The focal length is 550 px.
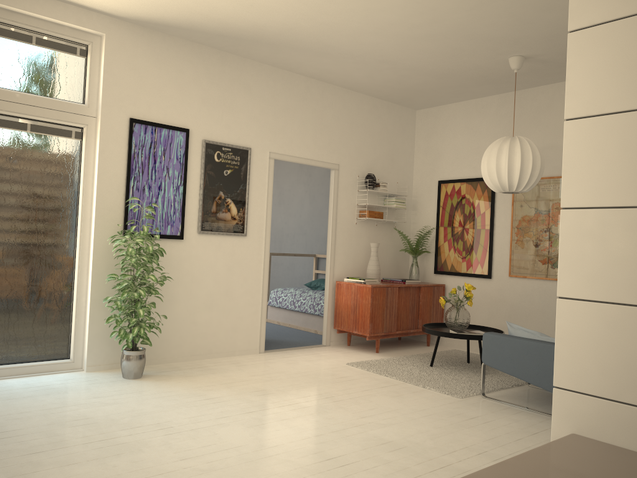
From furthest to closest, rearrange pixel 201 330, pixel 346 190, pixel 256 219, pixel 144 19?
pixel 346 190, pixel 256 219, pixel 201 330, pixel 144 19

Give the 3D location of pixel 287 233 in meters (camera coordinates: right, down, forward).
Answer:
(-0.51, -0.02, 9.00)

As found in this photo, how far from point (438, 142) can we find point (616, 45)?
6387mm

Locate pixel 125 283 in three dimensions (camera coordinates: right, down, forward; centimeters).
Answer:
(-146, 37, 417)

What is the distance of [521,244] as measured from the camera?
5.85m

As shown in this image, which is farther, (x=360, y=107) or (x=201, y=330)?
(x=360, y=107)

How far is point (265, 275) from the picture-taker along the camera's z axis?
5.56 meters

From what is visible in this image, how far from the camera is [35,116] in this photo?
425cm

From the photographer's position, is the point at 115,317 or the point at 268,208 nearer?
the point at 115,317

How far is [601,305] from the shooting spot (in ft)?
1.84

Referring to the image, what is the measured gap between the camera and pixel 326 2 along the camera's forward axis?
4049mm

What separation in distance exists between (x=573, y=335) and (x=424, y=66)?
16.9 feet

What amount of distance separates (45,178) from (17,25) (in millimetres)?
1160

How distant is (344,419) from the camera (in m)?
3.57

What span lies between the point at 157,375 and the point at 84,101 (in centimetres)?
231

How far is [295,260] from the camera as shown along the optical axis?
880 cm

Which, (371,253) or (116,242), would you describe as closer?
(116,242)

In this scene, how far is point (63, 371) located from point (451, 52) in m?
4.25

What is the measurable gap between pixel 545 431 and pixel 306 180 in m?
5.81

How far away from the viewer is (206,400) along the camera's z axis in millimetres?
3830

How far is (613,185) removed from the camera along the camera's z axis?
558mm

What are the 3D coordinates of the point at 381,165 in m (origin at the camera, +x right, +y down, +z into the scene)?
(0.76, -0.84, 6.65)

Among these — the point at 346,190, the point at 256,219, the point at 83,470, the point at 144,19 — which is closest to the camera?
the point at 83,470
